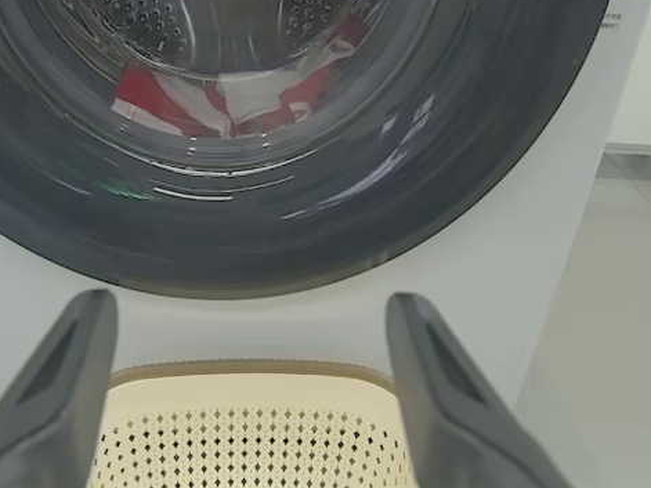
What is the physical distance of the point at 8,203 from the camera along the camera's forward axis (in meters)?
0.45

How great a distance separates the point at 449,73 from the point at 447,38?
23 millimetres

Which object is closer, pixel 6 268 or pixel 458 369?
pixel 458 369

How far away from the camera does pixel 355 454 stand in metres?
0.61

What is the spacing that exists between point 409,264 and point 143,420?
0.26 m

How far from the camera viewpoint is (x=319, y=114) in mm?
498

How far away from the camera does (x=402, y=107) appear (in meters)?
0.47

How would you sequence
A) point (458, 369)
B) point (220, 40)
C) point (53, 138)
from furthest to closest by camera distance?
point (220, 40) > point (53, 138) > point (458, 369)

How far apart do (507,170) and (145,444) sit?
37.4 centimetres

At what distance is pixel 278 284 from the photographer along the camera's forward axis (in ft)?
1.65

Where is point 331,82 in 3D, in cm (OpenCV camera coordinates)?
(0.4, -12.0, 50.7)

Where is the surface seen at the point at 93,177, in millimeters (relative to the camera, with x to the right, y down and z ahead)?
(-162, -46, 461)

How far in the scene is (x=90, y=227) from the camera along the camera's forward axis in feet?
1.53

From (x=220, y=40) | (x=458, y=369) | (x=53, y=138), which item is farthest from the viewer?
(x=220, y=40)

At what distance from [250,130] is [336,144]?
66 mm

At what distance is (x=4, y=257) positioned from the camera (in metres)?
0.51

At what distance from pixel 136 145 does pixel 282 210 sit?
11.7 centimetres

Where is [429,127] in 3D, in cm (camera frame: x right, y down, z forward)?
(6.9, -7.7, 46.4)

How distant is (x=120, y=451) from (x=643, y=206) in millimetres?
1024

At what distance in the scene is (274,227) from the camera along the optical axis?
48.3cm

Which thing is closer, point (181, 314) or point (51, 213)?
point (51, 213)

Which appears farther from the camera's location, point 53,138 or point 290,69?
point 290,69

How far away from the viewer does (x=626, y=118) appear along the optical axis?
4.028 feet
